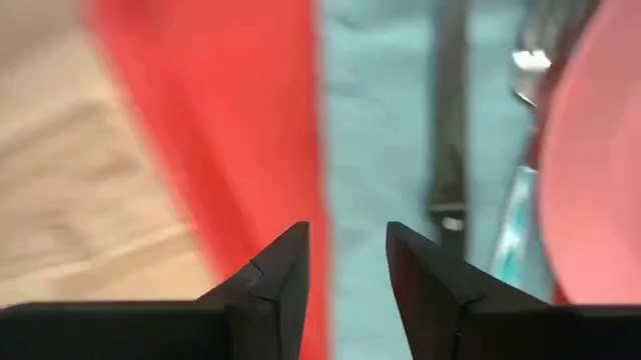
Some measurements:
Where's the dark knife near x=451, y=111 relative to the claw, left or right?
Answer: Right
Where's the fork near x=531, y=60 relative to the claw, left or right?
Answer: Right
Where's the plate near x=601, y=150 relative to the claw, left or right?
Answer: Right
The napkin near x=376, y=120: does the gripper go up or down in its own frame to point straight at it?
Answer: Up
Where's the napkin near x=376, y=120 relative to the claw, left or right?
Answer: Right
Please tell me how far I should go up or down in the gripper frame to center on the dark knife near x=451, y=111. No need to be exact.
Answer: Up 3 centimetres
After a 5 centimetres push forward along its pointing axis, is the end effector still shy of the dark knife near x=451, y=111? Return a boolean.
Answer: True
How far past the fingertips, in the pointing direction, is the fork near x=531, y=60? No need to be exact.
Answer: 6 centimetres
